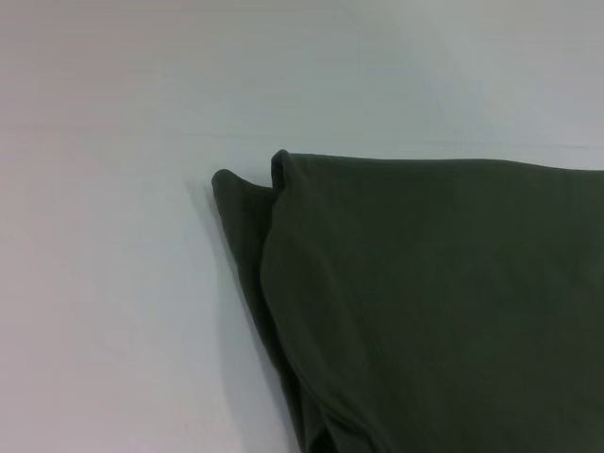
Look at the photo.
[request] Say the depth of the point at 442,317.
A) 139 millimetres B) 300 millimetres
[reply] B
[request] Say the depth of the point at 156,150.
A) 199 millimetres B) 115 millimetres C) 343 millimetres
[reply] C
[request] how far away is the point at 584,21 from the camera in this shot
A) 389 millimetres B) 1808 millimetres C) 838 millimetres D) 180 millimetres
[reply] C
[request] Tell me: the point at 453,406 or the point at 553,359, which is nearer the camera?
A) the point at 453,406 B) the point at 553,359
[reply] A
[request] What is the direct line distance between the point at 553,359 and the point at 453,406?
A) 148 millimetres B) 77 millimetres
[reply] B
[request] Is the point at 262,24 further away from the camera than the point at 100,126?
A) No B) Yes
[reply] B
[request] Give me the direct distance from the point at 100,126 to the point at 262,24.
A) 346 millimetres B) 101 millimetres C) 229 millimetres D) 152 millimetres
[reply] C
